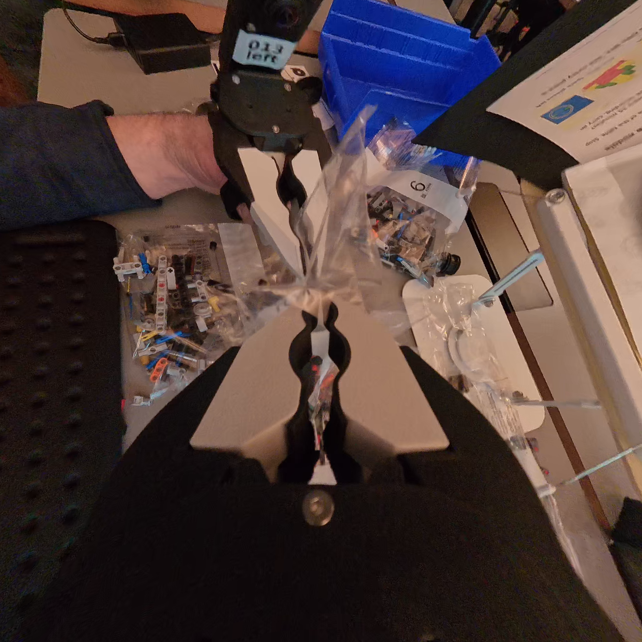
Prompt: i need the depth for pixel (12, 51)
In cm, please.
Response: 115.6 centimetres.

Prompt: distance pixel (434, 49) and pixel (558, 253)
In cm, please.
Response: 49.7 centimetres.

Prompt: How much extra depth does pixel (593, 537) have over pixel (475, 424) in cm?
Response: 25.9 centimetres.

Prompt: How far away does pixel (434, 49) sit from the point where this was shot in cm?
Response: 47.8 centimetres.

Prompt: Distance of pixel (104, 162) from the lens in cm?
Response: 23.7 centimetres.

